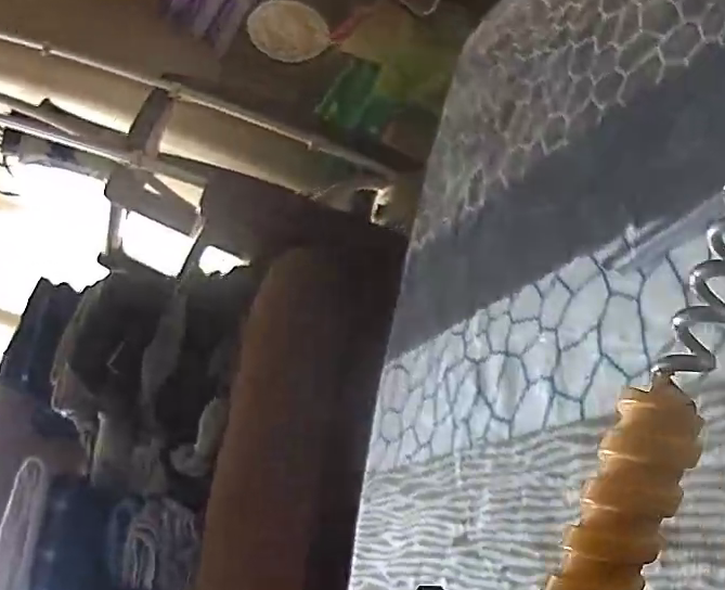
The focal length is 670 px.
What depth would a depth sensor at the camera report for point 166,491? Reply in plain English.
The camera sees point 166,491 at a depth of 102 cm.
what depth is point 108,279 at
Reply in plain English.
Point 108,279 is at a depth of 119 cm.
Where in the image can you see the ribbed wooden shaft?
616,534
